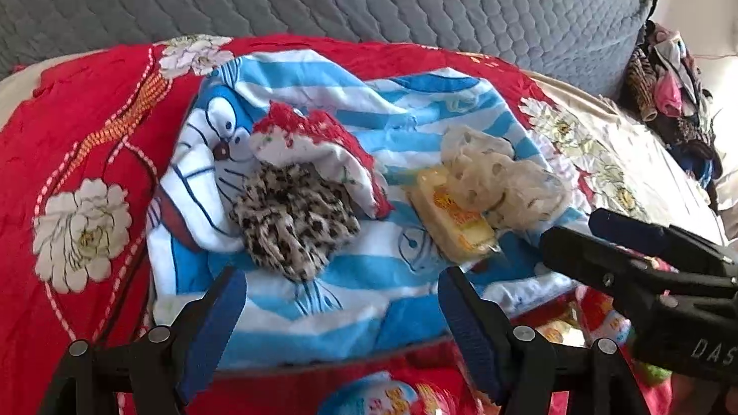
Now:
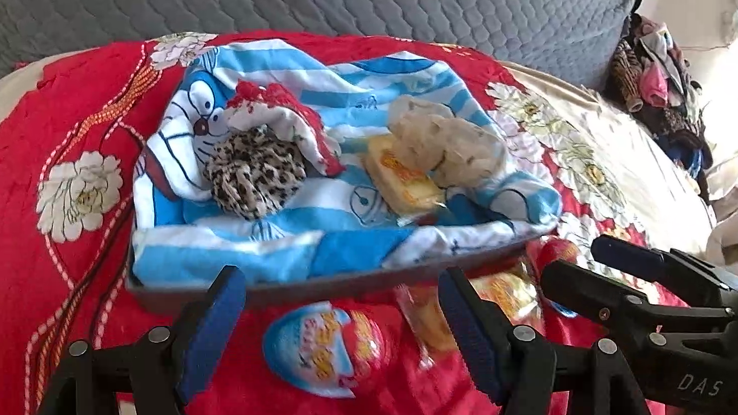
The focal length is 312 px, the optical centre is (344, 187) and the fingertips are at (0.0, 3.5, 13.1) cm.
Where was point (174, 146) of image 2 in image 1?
[194, 185]
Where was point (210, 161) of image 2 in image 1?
[238, 201]
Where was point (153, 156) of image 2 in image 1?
[169, 201]
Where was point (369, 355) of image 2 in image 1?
out of view
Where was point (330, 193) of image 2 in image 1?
[379, 238]
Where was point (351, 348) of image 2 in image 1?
out of view
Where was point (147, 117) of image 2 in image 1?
[157, 138]
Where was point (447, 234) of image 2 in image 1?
[513, 291]
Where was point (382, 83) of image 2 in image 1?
[422, 101]
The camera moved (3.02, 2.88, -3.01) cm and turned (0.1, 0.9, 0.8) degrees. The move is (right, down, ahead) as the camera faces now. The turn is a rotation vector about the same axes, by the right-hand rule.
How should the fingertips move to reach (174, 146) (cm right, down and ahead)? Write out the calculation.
In image 1: (194, 185)
Lens distortion: too large to triangulate
Estimated depth ≈ 18.7 cm
Right of the camera ≈ -11.6 cm
Down from the camera ≈ -2.8 cm
Offset = (right, down, depth) - fingertips = (-11.6, -2.8, 18.7) - (0.0, 3.5, 13.1) = (-11.6, -6.3, 5.6) cm
Between the fingers? no
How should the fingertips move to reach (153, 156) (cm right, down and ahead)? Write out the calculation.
In image 1: (169, 201)
Lens distortion: too large to triangulate
Estimated depth ≈ 17.1 cm
Right of the camera ≈ -12.2 cm
Down from the camera ≈ -2.0 cm
Offset = (right, down, depth) - fingertips = (-12.2, -2.0, 17.1) - (0.0, 3.5, 13.1) = (-12.2, -5.5, 4.0) cm
Between the fingers? no
